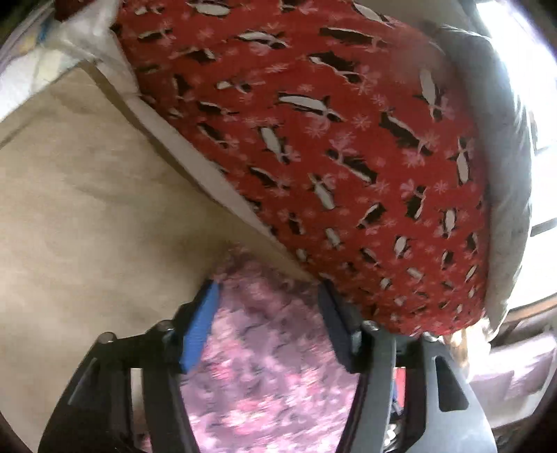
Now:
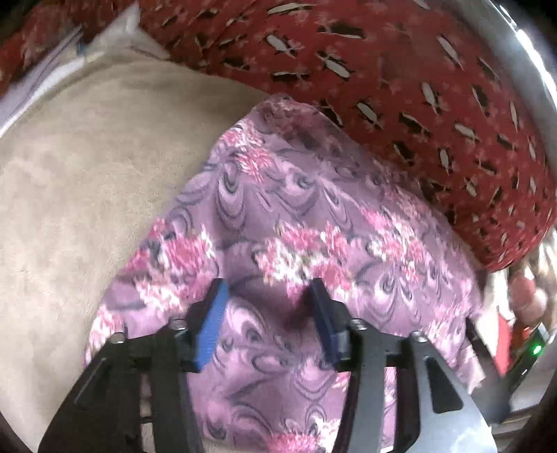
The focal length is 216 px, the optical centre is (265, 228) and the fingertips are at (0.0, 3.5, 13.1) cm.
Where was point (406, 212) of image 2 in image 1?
[320, 360]
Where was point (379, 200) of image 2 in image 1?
[302, 357]
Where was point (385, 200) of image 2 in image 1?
[308, 355]
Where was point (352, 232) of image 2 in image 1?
[279, 392]
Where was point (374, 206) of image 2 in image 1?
[295, 367]
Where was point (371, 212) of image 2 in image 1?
[291, 375]
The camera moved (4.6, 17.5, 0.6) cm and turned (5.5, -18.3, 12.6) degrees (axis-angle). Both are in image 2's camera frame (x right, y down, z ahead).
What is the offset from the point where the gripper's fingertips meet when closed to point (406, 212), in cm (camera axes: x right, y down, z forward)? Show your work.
Same point in image 1: (320, 360)
Lens distortion: too large to triangulate
Depth ≈ 18.0 cm
Right of the camera ≈ 14.0 cm
Down from the camera ≈ -1.5 cm
Offset = (right, down, depth) - fingertips = (14.0, -1.5, 18.0) - (0.0, 3.5, 13.1) = (14.0, -5.0, 4.9) cm
Would closing now pinch that exact spot? no
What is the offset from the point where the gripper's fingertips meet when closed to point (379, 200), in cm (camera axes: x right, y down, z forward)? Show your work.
Same point in image 1: (302, 357)
Lens distortion: too large to triangulate
Depth ≈ 17.3 cm
Right of the camera ≈ 10.2 cm
Down from the camera ≈ -2.5 cm
Offset = (right, down, depth) - fingertips = (10.2, -2.5, 17.3) - (0.0, 3.5, 13.1) = (10.2, -6.0, 4.2) cm
Would closing now pinch that exact spot? no
